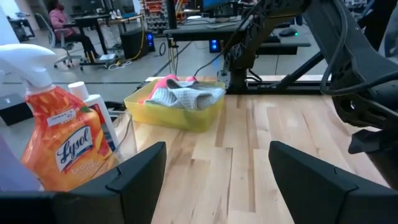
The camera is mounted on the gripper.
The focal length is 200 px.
Q1. Say how far the tool tip is from the orange spray bottle at <62, 143>.
A1. 11 inches

